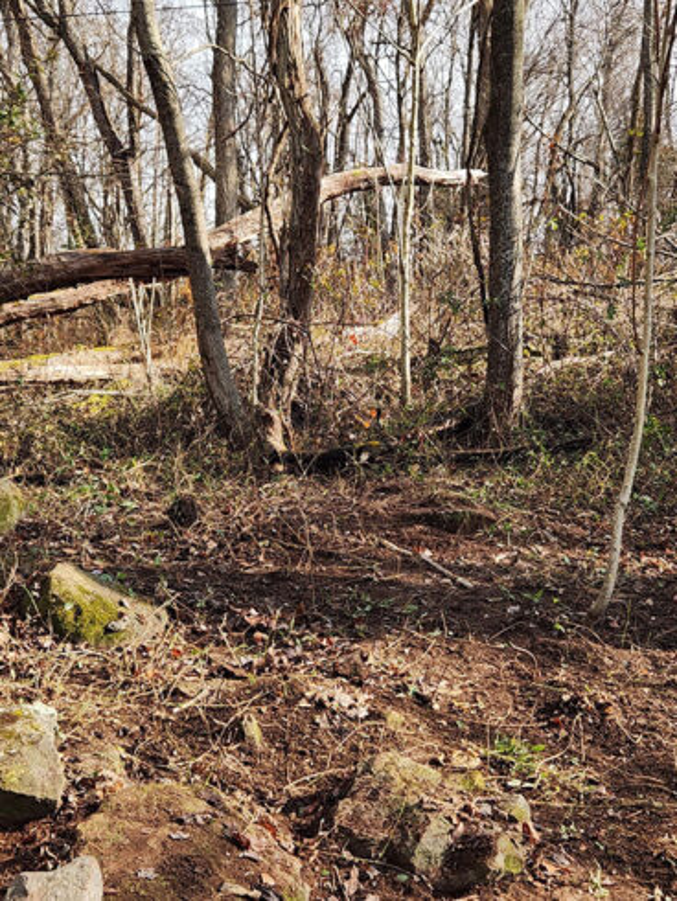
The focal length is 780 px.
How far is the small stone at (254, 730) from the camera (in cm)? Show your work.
Endpoints: (247, 714), (257, 751)
Physical size ≈ 15.1 cm
Size in the image = √((257 - 247)² + (751 - 714)²) = 38 px
Depth = focal length × physical size / size in the image = 780 × 15.1 / 38 = 309.9 cm
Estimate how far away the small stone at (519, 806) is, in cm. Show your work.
Endpoints: (519, 794), (519, 823)
Physical size ≈ 9.9 cm
Size in the image = 823 - 794 = 29 px
Depth = focal length × physical size / size in the image = 780 × 9.9 / 29 = 266.3 cm
